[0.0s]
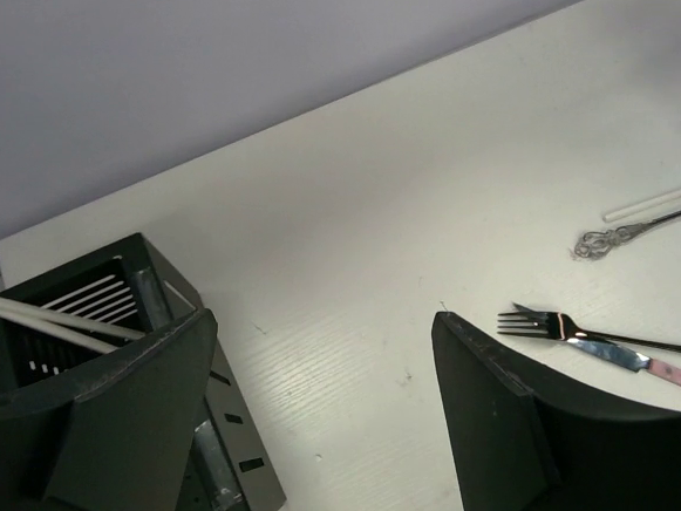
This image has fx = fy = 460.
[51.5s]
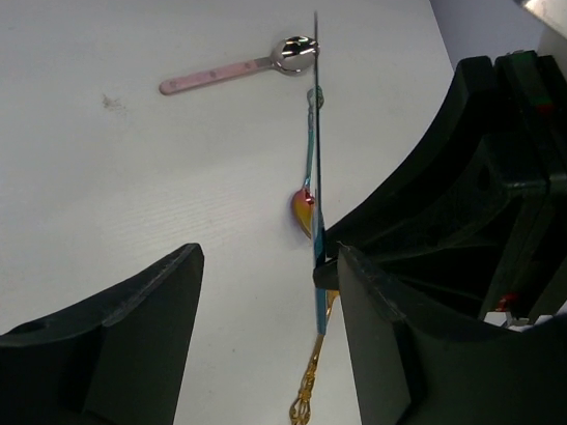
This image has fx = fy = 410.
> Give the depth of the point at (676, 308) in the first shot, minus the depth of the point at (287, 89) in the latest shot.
-3.1 inches.
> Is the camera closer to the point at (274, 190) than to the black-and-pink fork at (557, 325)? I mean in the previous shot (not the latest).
No.
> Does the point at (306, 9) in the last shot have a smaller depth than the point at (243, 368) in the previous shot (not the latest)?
No.
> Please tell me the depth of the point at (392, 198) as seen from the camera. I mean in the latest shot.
6.8 inches.
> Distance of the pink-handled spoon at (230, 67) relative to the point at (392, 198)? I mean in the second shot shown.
12.2 inches.
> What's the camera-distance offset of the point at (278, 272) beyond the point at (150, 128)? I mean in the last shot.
2.2 inches.
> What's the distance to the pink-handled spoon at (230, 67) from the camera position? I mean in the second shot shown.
16.8 inches.
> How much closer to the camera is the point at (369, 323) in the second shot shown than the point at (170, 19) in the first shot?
9.1 inches.
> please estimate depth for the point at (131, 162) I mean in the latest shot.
13.8 inches.
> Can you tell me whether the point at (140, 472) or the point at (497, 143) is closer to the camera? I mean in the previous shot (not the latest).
The point at (140, 472).
